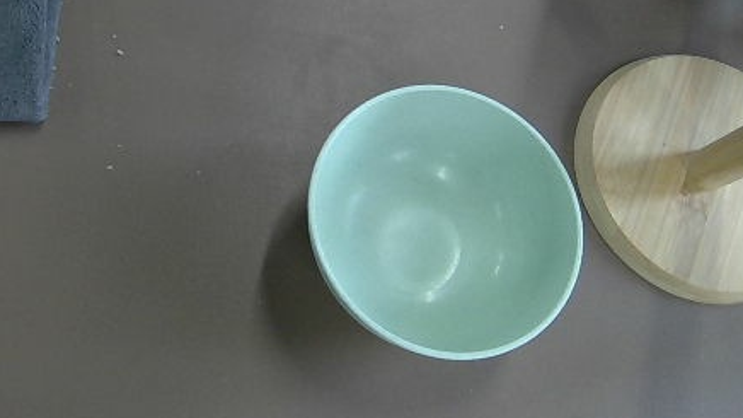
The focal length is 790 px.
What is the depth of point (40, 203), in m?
0.404
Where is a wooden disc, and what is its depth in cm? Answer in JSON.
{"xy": [728, 244], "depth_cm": 43.9}
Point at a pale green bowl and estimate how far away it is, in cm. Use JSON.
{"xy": [447, 217], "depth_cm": 41.8}
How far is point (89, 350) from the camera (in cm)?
38.4
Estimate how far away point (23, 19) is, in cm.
41.7
